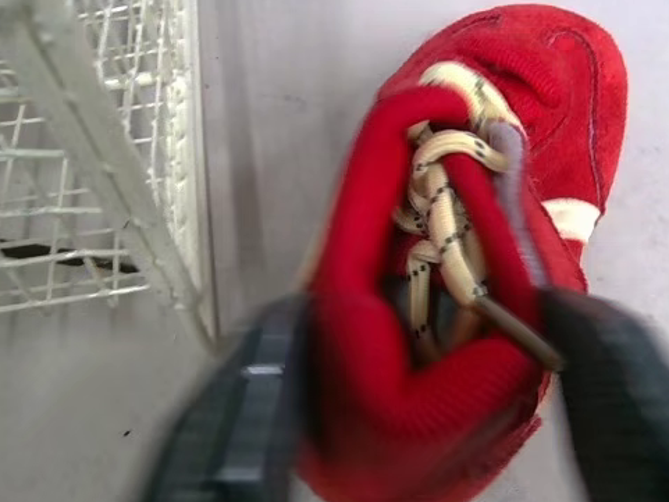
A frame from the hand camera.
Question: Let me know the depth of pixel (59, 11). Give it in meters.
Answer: 0.069m.

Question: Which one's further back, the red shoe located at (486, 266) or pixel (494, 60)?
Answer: Pixel (494, 60).

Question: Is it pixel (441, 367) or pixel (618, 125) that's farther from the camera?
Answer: Pixel (618, 125).

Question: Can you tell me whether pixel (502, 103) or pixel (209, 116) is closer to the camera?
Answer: Pixel (502, 103).

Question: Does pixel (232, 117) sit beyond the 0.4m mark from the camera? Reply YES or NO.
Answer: NO.

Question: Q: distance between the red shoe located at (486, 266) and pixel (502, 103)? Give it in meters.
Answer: 0.039m.

